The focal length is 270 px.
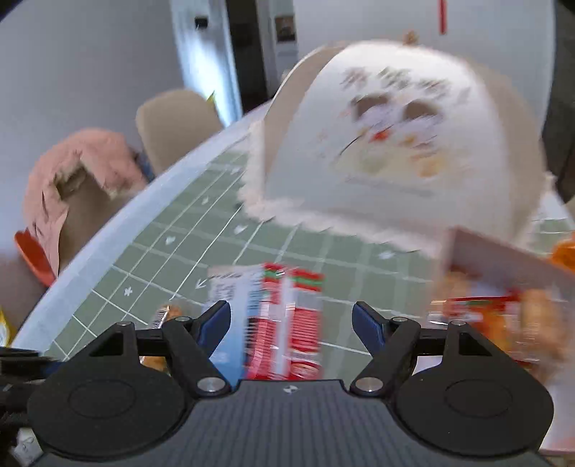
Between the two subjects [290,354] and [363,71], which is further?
[363,71]

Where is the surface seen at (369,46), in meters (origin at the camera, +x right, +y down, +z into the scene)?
(0.123, -0.307, 0.323)

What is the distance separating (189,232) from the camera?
14.73 inches

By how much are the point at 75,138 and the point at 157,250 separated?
2.560ft

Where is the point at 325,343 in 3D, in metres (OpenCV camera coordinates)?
(0.032, 0.095, 0.237)

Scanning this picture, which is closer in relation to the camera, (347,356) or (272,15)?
(347,356)

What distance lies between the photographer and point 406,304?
25.5 centimetres

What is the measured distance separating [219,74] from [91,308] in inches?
115.57

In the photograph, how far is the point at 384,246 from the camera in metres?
0.32

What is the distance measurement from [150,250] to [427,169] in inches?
15.57

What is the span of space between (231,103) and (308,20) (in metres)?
1.70

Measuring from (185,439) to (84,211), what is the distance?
1.02 meters

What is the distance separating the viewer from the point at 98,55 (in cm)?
117.3

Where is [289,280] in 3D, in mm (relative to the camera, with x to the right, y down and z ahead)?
(-2, 39, 271)

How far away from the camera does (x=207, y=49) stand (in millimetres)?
2143

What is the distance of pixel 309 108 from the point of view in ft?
1.12

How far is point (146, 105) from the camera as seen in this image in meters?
0.80

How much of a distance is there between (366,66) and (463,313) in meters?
0.34

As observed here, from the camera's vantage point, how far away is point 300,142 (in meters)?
0.36

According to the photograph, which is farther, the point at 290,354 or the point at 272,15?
the point at 272,15

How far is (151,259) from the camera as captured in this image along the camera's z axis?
0.34 metres

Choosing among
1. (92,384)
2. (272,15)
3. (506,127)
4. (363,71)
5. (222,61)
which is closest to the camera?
(92,384)

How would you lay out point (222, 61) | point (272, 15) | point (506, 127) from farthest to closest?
point (272, 15)
point (222, 61)
point (506, 127)
